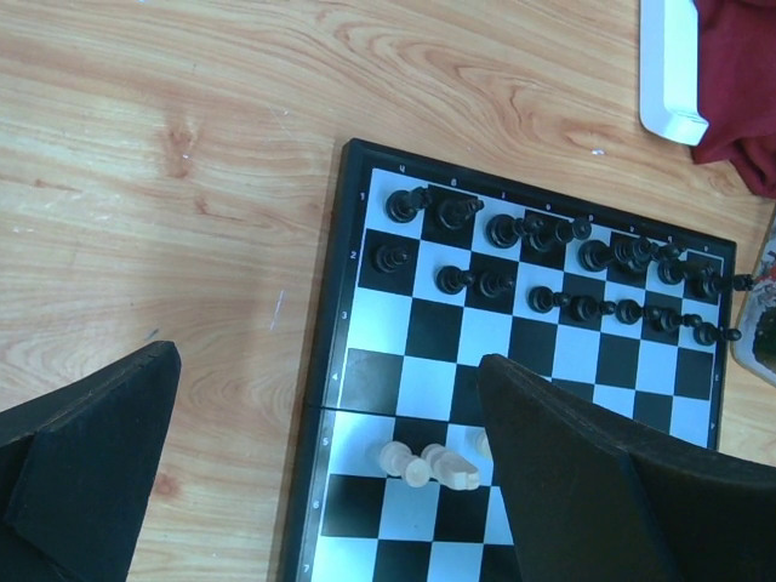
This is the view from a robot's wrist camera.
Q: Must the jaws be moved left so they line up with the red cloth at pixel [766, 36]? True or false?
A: False.
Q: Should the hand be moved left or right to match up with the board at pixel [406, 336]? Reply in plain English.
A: Right, that's it.
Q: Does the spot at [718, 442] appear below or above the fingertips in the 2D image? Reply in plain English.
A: The spot at [718, 442] appears below the fingertips in the 2D image.
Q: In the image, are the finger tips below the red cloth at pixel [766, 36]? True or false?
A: True.
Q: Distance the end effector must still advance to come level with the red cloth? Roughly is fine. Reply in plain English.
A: The red cloth is 26 cm ahead.
